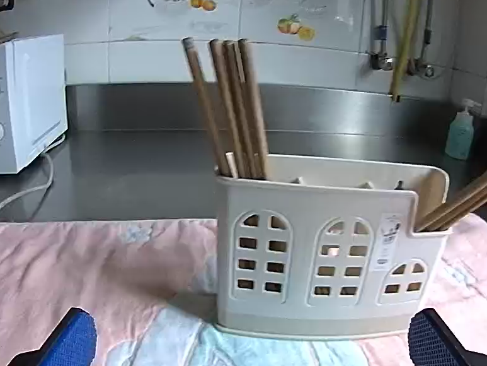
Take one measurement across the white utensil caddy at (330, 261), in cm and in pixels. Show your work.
Physical span ≈ 15.7 cm
Edge pixels: (328, 339), (335, 158)
Apparent span = √((335 - 328)² + (339 - 158)²) = 181 px
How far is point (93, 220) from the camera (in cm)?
50.3
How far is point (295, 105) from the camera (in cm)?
100.2
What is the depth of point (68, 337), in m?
0.09
